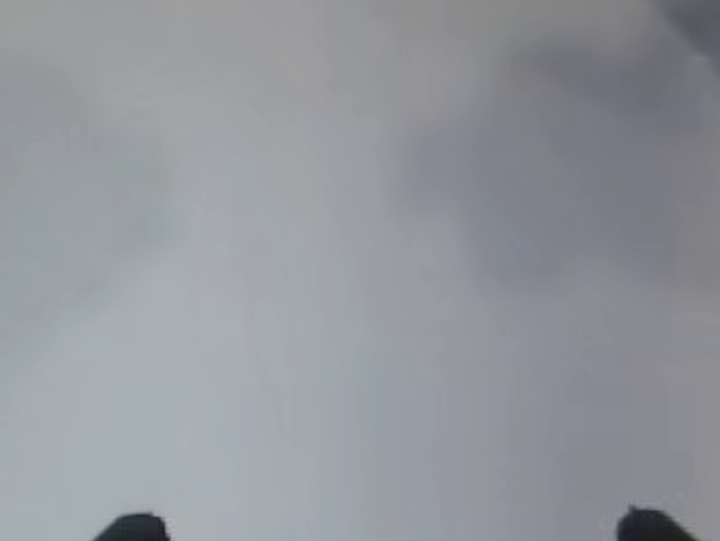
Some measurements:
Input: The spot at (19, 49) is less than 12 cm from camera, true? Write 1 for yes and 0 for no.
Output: 0
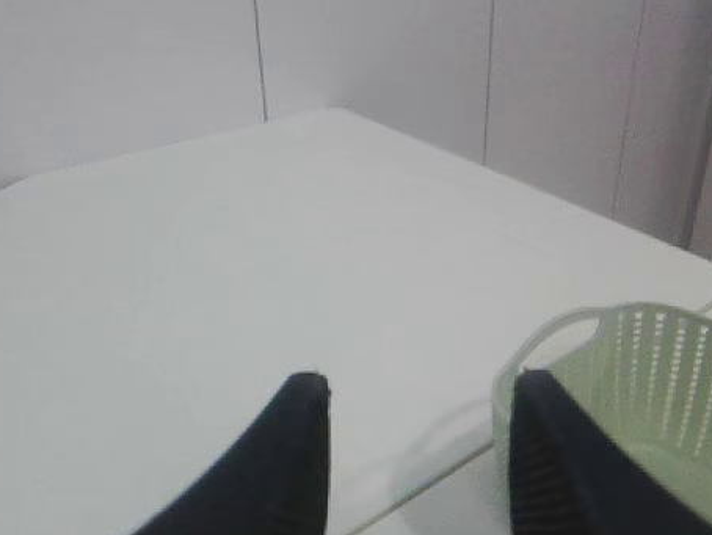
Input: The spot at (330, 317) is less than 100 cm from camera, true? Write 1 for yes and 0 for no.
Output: 1
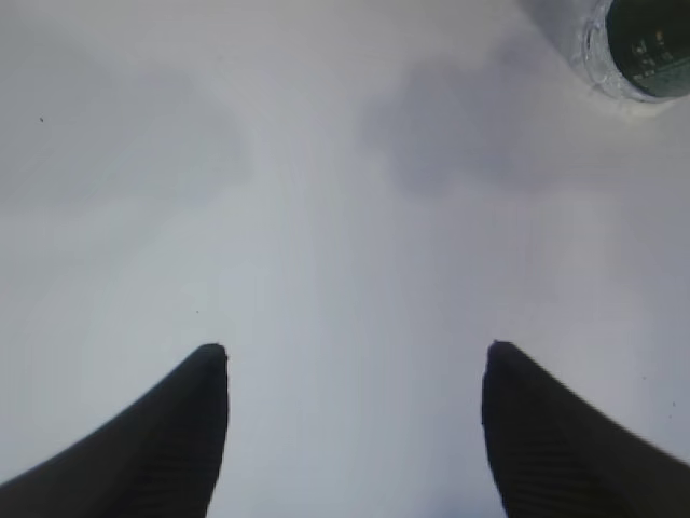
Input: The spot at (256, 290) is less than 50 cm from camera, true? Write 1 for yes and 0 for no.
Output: 1
